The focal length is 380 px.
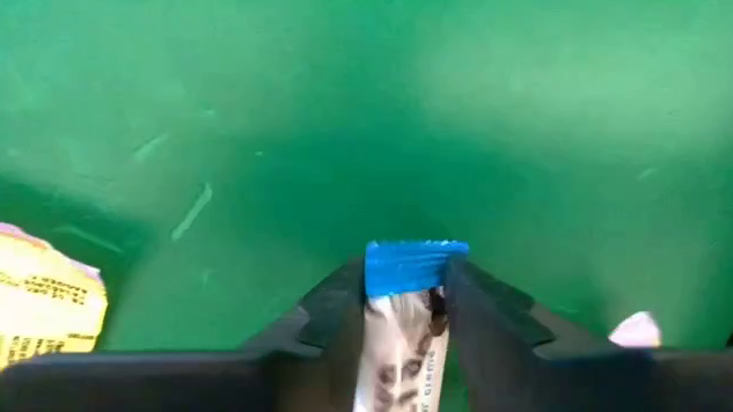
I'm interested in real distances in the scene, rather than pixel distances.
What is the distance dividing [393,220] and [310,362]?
52 millimetres

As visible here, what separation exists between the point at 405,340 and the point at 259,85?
0.228 ft

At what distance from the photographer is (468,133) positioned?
0.088 metres

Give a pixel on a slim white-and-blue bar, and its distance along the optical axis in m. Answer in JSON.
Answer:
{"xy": [403, 310], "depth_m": 0.092}

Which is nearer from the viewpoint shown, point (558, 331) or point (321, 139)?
point (558, 331)

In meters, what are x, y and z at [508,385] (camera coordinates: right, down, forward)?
(0.026, 0.033, 0.068)

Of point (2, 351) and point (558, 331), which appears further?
point (2, 351)

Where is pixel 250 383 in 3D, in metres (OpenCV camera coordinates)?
(-0.011, 0.016, 0.034)

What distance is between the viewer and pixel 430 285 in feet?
0.307

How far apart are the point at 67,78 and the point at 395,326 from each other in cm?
9.3

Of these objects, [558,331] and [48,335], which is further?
[48,335]

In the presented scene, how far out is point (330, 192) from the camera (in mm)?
93

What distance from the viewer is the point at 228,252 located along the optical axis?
99mm

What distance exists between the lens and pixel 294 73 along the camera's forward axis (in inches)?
3.26

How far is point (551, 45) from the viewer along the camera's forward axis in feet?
0.265

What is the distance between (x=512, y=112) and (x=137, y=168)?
90 millimetres

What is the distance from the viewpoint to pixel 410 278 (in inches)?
3.58

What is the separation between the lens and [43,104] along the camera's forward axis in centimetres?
8.5
